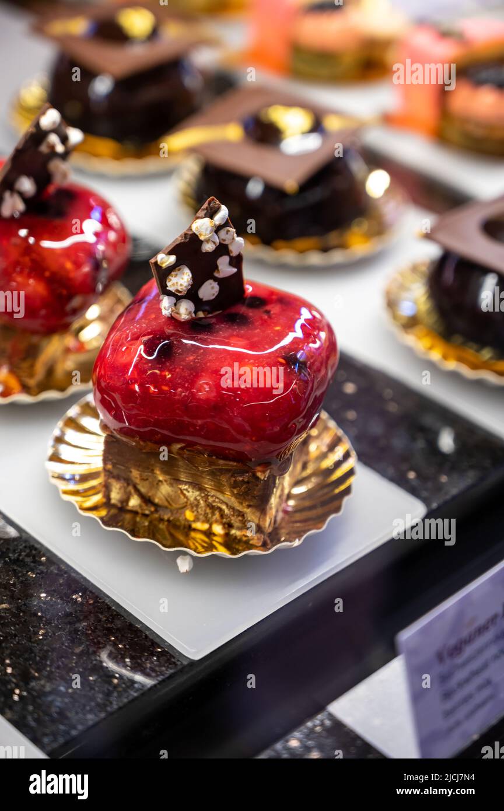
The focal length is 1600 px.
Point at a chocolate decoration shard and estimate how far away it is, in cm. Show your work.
Location: (201, 267)
Edge pixels: (181, 320), (224, 205)
Size in pixels = √((224 - 181)² + (320 - 205)²) = 123 px
Physical size ≈ 3.4 cm
Distance from the camera = focal length · physical size / size in pixels = 1600 · 3.4 / 123 = 44.2 cm
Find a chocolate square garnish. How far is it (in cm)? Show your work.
Location: (258, 151)
Edge pixels: (180, 125), (333, 149)
Size in pixels = √((333 - 180)² + (149 - 125)²) = 155 px
Physical size ≈ 5.8 cm
Distance from the camera = focal length · physical size / size in pixels = 1600 · 5.8 / 155 = 59.9 cm
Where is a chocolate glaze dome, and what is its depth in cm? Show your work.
Location: (297, 204)
Edge pixels: (199, 178), (364, 189)
Size in pixels = √((364 - 199)² + (189 - 178)²) = 165 px
Physical size ≈ 6.3 cm
Distance from the camera = focal length · physical size / size in pixels = 1600 · 6.3 / 165 = 61.1 cm
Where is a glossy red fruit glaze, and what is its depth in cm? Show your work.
Location: (195, 365)
Edge pixels: (93, 382), (333, 367)
Size in pixels = √((333 - 93)² + (382 - 367)²) = 240 px
Physical size ≈ 6.6 cm
Distance from the camera = focal length · physical size / size in pixels = 1600 · 6.6 / 240 = 44.0 cm
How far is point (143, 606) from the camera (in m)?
0.445
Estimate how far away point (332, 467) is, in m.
0.475
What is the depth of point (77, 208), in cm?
49.8
